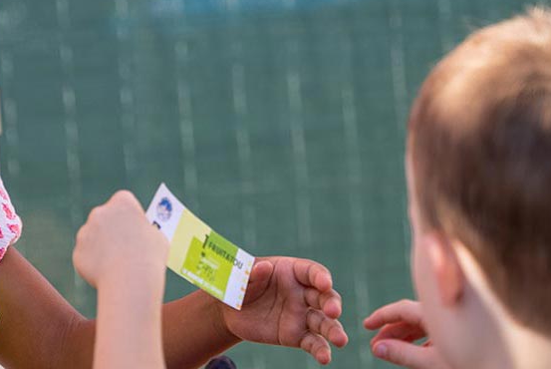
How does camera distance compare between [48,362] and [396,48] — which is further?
[396,48]

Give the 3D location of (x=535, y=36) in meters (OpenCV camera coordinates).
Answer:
(0.21, -0.12, 1.08)

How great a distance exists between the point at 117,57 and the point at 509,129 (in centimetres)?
450

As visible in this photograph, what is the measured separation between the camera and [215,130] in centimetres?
557

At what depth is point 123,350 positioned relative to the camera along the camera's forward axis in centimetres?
113

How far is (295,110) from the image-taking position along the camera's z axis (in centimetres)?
567

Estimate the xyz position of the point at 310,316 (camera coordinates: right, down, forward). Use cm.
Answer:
(5, 18, 181)

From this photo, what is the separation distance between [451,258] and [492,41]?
18cm

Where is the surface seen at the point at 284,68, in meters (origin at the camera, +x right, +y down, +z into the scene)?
(0.04, -0.51, 5.67)

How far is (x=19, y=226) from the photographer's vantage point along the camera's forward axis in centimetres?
207

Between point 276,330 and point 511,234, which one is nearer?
point 511,234

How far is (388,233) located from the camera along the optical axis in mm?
5764

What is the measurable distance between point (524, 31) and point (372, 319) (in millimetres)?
546

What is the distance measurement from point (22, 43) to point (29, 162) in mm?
503

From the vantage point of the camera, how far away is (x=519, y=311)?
1.05m

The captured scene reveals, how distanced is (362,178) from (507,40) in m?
4.65

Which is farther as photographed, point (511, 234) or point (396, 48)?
point (396, 48)

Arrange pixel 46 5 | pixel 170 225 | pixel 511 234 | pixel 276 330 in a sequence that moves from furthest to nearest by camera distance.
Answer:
pixel 46 5
pixel 276 330
pixel 170 225
pixel 511 234

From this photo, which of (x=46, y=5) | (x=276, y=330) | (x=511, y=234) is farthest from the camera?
(x=46, y=5)

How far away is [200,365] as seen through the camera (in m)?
1.97

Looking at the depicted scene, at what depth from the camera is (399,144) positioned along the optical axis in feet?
19.0

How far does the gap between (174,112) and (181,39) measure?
1.05 feet

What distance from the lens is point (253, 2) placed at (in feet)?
18.5
